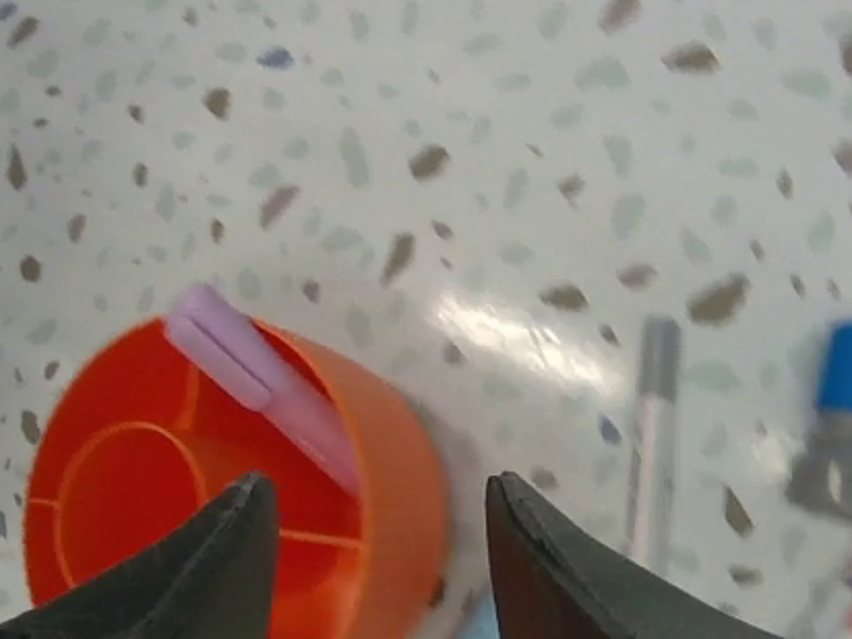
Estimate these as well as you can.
Input: To retreat from the blue-capped marker located at column 846, row 476, should a gripper at the image's centre head right or left in the picture?
Output: Left.
Input: Suppose this photo were printed on window glass so it reads correctly from indoors. Seen from indoors, is the blue-capped marker located at column 846, row 476 to the right or left of the white pen located at column 662, row 336?
Output: Right.
Input: If a curtain were drawn across the photo starting from the right edge, would the white pen located at column 662, row 336 be hidden before the centre is?
Output: Yes.
